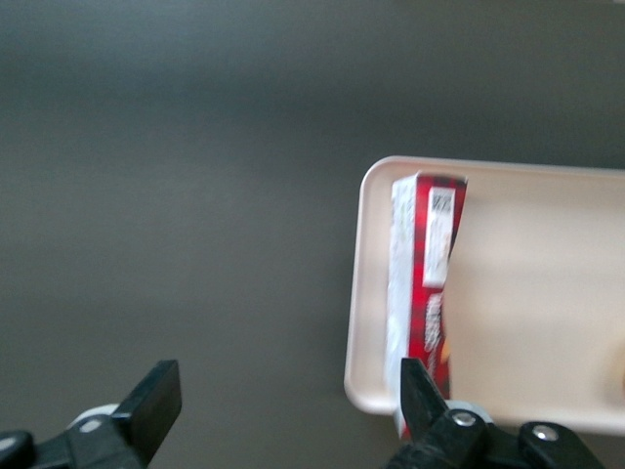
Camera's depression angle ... 86 degrees
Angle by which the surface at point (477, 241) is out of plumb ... 90 degrees
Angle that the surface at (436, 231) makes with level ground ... 6 degrees
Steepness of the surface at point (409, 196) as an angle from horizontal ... 86 degrees
